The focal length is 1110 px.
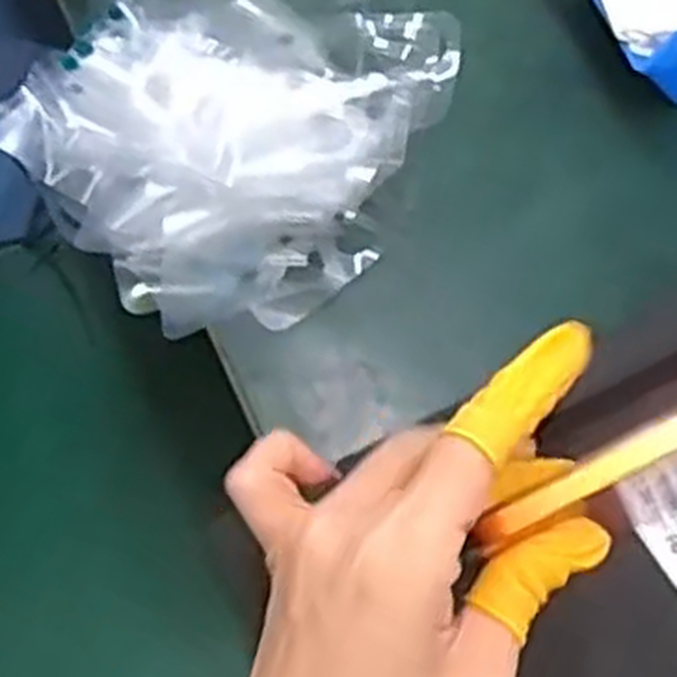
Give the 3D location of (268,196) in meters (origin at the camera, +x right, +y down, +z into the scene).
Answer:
(-0.030, -0.062, 0.477)

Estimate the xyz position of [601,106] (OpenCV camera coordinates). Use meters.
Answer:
(0.123, -0.108, 0.515)

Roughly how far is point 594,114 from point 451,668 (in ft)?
1.01

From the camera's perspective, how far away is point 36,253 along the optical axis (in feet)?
2.55

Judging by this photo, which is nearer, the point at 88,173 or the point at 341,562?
the point at 341,562

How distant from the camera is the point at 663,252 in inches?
18.87

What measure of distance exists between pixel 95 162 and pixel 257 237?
91mm

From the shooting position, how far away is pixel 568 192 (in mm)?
495

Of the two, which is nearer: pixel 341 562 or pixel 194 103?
pixel 341 562

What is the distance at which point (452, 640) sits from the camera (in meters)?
0.29

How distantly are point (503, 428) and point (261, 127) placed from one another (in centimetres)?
25.0

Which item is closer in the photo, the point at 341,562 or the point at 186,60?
the point at 341,562

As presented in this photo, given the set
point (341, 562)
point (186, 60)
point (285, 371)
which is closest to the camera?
point (341, 562)

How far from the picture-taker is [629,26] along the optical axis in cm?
47.6

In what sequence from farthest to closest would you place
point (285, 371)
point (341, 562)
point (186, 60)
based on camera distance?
point (186, 60), point (285, 371), point (341, 562)

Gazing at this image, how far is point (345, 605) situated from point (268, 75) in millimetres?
310

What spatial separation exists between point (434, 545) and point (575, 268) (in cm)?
23.4

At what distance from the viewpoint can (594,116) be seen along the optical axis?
1.681 ft

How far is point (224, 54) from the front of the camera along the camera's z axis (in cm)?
52.8

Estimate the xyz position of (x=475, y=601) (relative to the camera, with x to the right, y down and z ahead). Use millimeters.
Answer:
(37, 72, 306)

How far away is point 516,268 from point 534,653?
186 mm

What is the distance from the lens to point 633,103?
1.692ft

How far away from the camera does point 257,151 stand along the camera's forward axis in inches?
19.12
